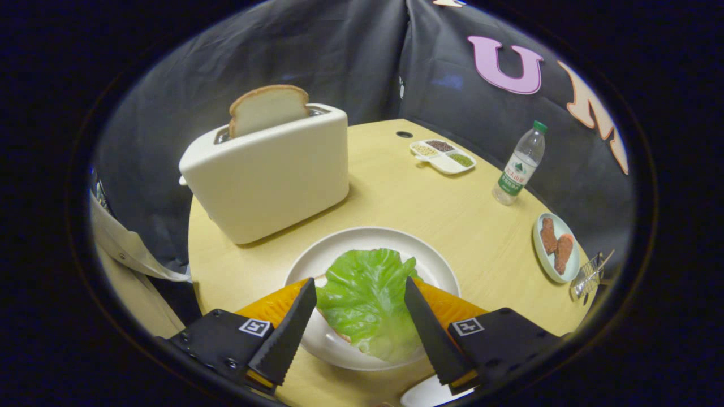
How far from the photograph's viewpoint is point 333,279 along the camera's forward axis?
0.151 m

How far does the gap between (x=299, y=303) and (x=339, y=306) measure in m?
0.047

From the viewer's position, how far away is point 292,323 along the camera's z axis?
0.079 meters

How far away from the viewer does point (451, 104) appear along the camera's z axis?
0.546m

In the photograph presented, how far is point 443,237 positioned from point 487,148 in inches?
20.46

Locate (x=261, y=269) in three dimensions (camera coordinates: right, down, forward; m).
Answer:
(-0.150, 0.095, 0.221)

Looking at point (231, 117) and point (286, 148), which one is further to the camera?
point (231, 117)

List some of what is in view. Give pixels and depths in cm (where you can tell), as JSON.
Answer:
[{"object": "metal wire utensil", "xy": [588, 275]}, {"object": "crinkled bright-green lettuce leaf", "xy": [366, 299], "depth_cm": 13.4}, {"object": "round white ceramic plate", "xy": [432, 261], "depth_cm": 21.9}, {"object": "green cap", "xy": [540, 128]}, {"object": "cream-coloured two-slot toaster", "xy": [271, 175], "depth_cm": 18.5}, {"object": "light wooden round table", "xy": [430, 209], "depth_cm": 32.0}]

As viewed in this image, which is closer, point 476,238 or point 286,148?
point 286,148

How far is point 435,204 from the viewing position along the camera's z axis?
32.9cm

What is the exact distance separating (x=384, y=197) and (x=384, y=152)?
184 millimetres

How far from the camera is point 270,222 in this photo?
23.4 centimetres

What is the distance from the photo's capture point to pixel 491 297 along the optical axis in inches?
7.90

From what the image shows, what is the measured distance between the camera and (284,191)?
0.214 m

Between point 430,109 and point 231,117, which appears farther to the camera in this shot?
point 430,109

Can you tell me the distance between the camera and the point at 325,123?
180mm

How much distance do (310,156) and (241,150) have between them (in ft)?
0.273

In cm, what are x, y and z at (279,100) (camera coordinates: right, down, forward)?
(-9.1, -13.0, 14.3)
